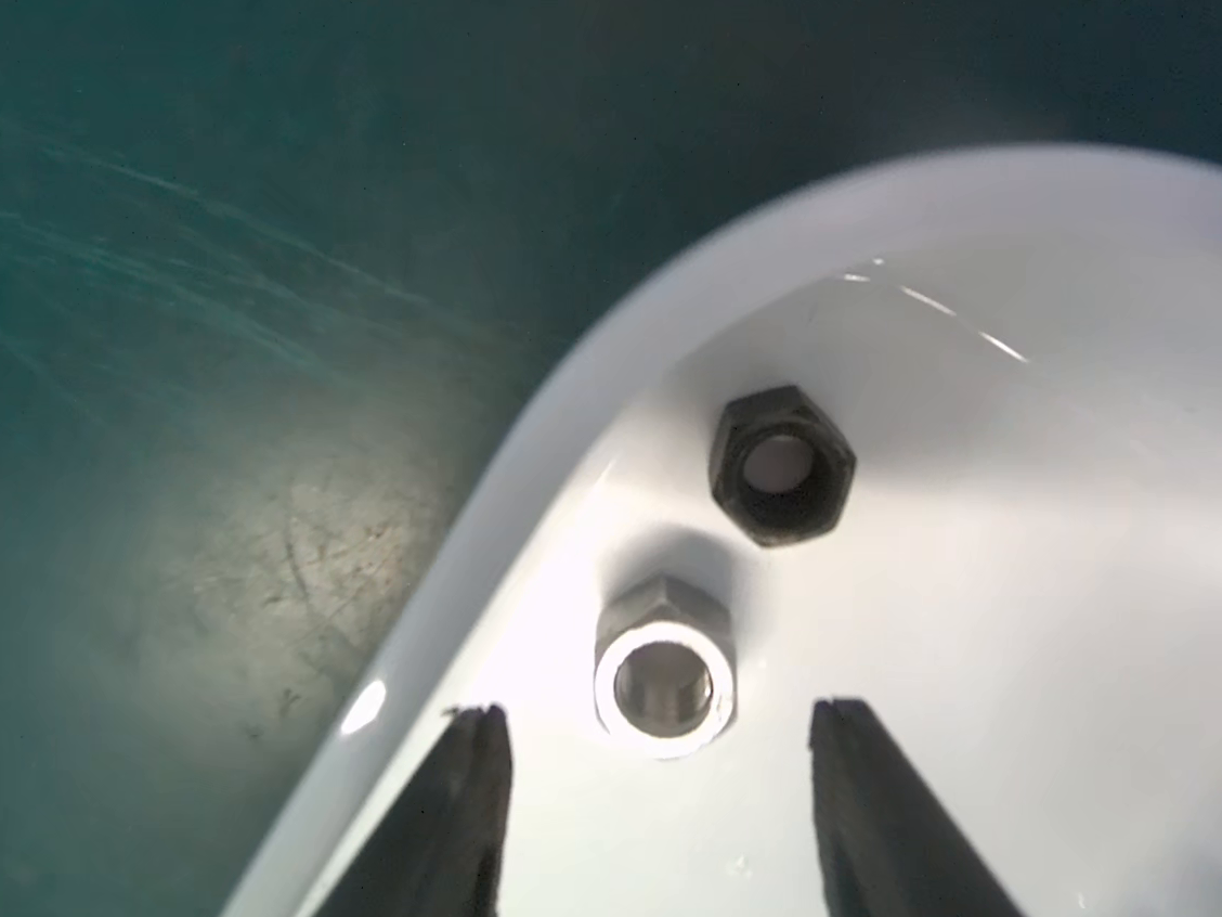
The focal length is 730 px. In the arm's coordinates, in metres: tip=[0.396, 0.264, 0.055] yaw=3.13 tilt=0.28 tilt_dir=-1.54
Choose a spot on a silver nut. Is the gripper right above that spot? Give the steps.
Silver nut: pixel (662, 682)
Going straight down, the gripper lands at: (671, 657)
Error right in the image ~ -0.002 m
Error up in the image ~ -0.004 m
Image right, in the arm's axes = (cos(yaw), sin(yaw)) = (cos(3.13), sin(3.13)) = (-1.000, 0.012)
Image up, in the arm's axes = (-sin(yaw), cos(yaw)) = (-0.012, -1.000)
Move = error right * image right + error up * image up = -0.002 * (-1.000, 0.012) + (-0.004) * (-0.012, -1.000) = (0.002, 0.004) m
Target = tip + move = (0.396, 0.264) + (0.002, 0.004) = (0.398, 0.268) m
Distance to move = sqrt(0.002**2 + 0.004**2) = 0.004 m
Lined up (within 0.02 m)? 0.004 < 0.02, so yes
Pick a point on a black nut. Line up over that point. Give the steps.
Black nut: pixel (784, 468)
Going straight down, the gripper lands at: (671, 657)
Error right in the image ~ 0.018 m
Error up in the image ~ 0.031 m
Image right, in the arm's axes = (cos(yaw), sin(yaw)) = (cos(3.13), sin(3.13)) = (-1.000, 0.012)
Image up, in the arm's axes = (-sin(yaw), cos(yaw)) = (-0.012, -1.000)
Move = error right * image right + error up * image up = 0.018 * (-1.000, 0.012) + 0.031 * (-0.012, -1.000) = (-0.018, -0.031) m
Target = tip + move = (0.396, 0.264) + (-0.018, -0.031) = (0.378, 0.233) m
Distance to move = sqrt((-0.018)**2 + (-0.031)**2) = 0.036 m
Lined up to begin with (within 0.02 m)? 0.036 >= 0.02, so no
